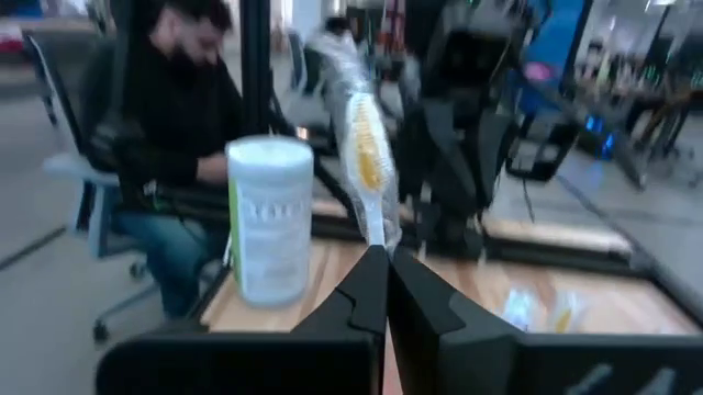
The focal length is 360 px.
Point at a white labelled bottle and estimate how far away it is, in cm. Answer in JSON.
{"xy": [269, 160], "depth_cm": 42.5}
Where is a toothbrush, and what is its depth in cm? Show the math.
Location: (367, 149)
Edges: (347, 171), (393, 167)
Size in pixels = √((393 − 347)² + (171 − 167)²) = 46 px
Real size ≈ 1.9 cm
Depth = focal length × real size ÷ size in pixels = 360 × 1.9 ÷ 46 = 14.9 cm
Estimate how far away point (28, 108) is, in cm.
375.5
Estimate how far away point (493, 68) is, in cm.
25.2
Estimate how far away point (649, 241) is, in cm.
260.5
